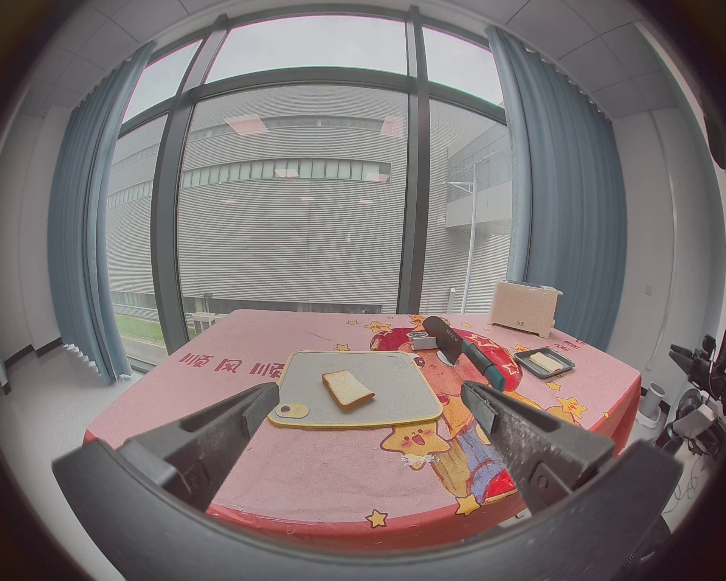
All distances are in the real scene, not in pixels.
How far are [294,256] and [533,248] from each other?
4.212ft

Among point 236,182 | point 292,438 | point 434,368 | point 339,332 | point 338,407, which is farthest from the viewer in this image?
point 236,182

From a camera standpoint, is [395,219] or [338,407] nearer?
[338,407]

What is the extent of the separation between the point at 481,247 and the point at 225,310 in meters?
1.50

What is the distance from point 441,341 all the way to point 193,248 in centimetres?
130.4

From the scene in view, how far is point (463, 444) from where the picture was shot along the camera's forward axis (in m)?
0.21

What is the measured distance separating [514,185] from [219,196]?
162.9cm

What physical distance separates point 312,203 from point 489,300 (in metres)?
1.14

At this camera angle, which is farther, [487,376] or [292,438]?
[487,376]

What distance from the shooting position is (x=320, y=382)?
1.068 feet

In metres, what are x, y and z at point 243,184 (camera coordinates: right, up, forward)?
(-0.619, 0.567, 0.851)

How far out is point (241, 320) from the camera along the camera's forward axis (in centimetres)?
56.5

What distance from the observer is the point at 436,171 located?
917 millimetres

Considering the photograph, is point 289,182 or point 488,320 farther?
point 289,182

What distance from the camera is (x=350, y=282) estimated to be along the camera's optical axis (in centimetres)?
103.1

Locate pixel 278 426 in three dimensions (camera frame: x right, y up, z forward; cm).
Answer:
(-11.4, -17.6, 22.6)

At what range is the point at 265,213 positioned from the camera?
0.90 metres

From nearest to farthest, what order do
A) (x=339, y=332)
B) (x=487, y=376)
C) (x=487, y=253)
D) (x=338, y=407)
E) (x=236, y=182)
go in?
(x=338, y=407)
(x=487, y=376)
(x=339, y=332)
(x=236, y=182)
(x=487, y=253)

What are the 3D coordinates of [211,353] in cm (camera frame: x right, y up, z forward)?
(-33.7, -13.0, 37.0)

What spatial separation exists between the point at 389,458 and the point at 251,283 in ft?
3.40

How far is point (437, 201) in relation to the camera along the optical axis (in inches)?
37.58

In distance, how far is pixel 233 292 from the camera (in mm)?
982

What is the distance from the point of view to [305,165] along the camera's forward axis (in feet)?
2.83
